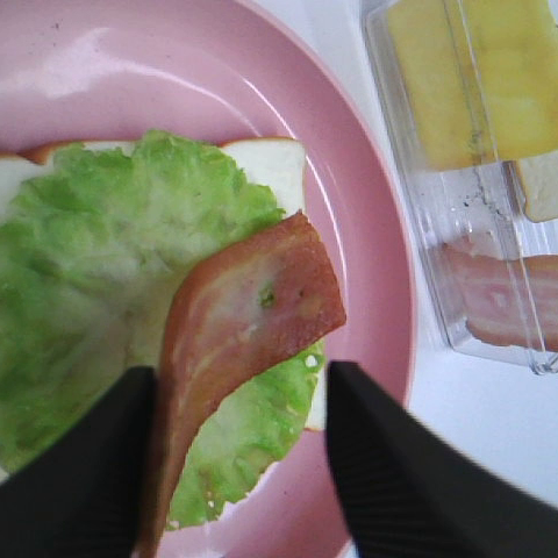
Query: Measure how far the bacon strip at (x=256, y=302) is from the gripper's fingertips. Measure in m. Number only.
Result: 0.059
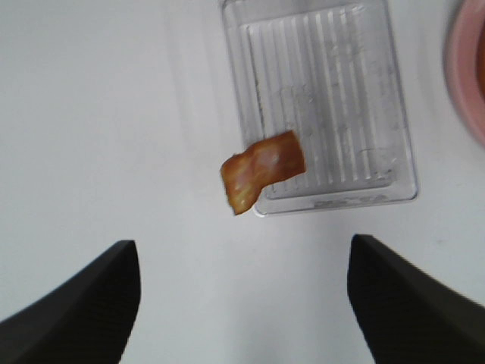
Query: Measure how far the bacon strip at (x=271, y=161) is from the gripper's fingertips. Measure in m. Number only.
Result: 0.235
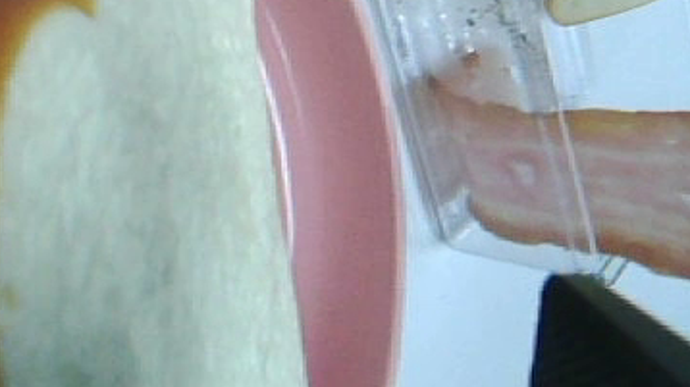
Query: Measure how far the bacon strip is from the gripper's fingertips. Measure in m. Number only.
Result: 0.161
